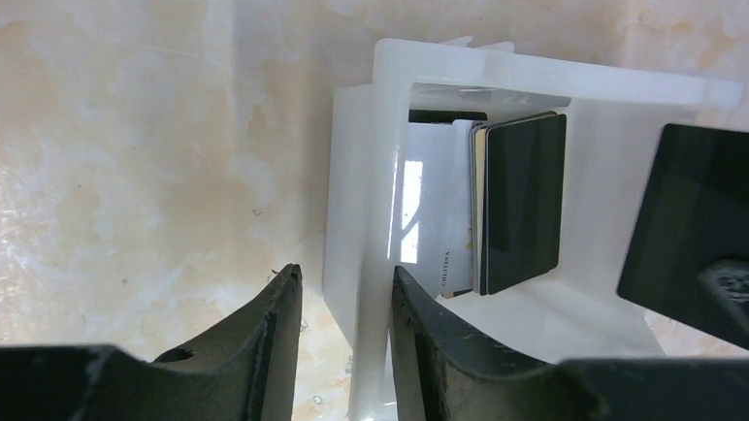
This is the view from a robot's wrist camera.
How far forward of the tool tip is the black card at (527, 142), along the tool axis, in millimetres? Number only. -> 76
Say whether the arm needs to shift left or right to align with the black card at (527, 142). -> right
